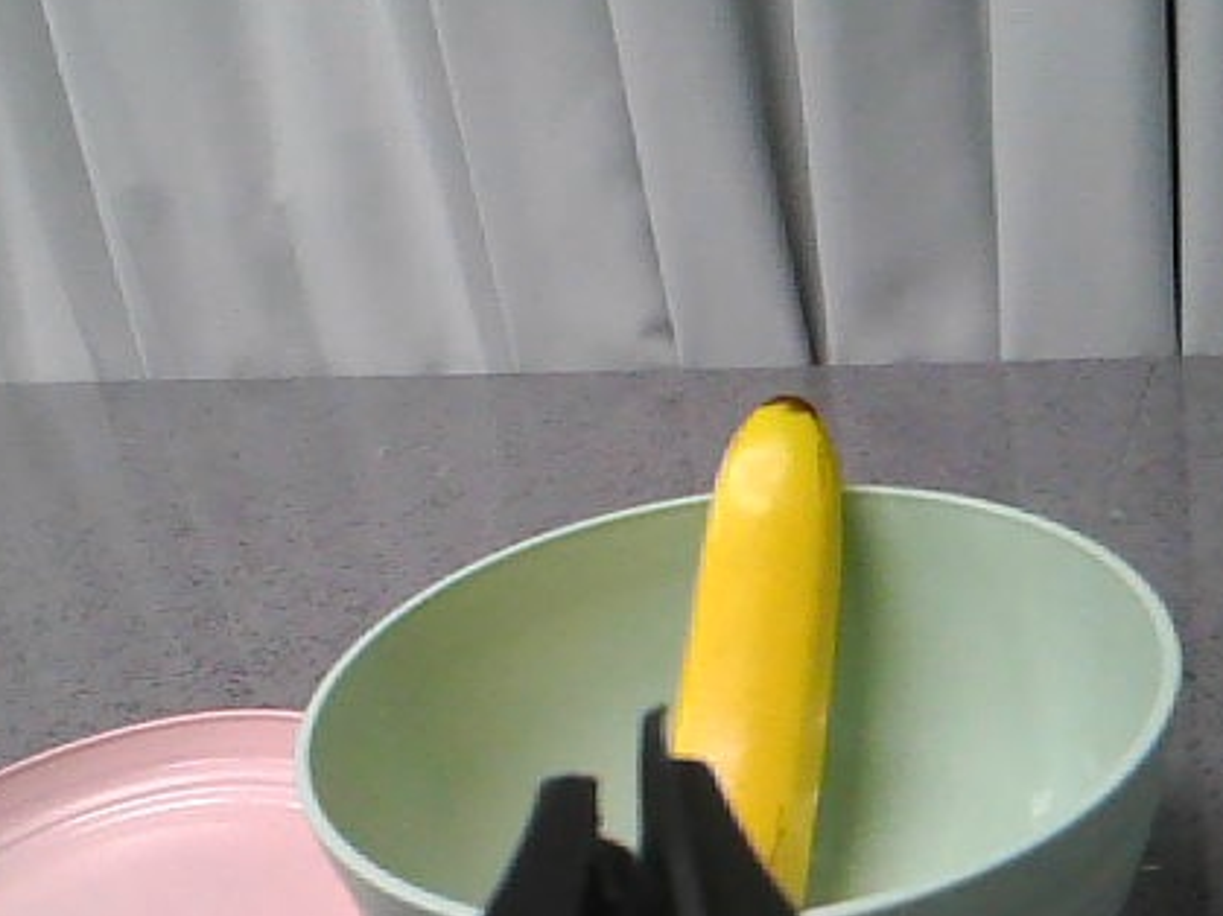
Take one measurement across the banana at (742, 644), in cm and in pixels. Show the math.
Actual size ≈ 4.0 cm
Edge pixels: (686, 638), (834, 654)
Apparent size = √((834 - 686)² + (654 - 638)²) = 149 px
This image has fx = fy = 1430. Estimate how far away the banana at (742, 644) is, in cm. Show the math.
Distance from the camera = focal length · actual size / apparent size = 1430 · 4.0 / 149 = 38.4 cm
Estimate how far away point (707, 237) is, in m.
0.83
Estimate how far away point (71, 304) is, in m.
1.08
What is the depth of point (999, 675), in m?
0.39
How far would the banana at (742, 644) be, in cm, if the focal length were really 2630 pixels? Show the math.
Distance from the camera = focal length · actual size / apparent size = 2630 · 4.0 / 149 = 70.6 cm
